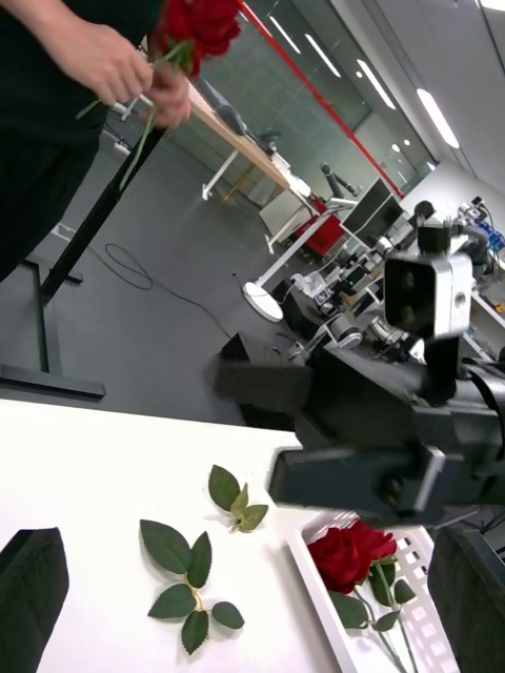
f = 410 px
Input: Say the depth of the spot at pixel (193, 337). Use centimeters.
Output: The depth is 255.4 centimeters.
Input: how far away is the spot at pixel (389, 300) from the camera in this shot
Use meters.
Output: About 0.237 meters from the camera.
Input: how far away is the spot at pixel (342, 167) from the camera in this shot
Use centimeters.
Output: Around 603.2 centimeters.
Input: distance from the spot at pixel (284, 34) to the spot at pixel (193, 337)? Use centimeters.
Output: Roughly 481.2 centimeters in a straight line.
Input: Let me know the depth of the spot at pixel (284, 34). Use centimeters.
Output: The spot at pixel (284, 34) sits about 525.2 centimeters away.
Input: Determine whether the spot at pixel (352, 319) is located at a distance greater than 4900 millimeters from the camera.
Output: no
